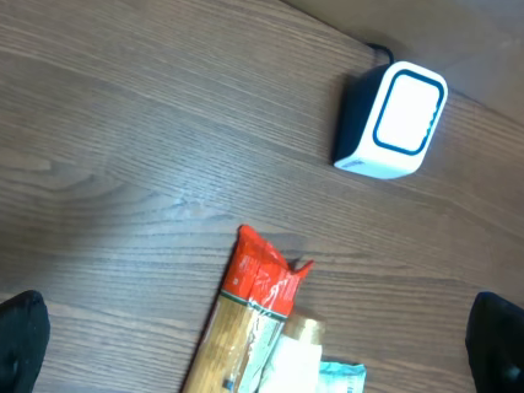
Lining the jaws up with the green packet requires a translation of 11 centimeters to the right and 34 centimeters down.
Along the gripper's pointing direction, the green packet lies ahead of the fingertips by 24 centimeters.
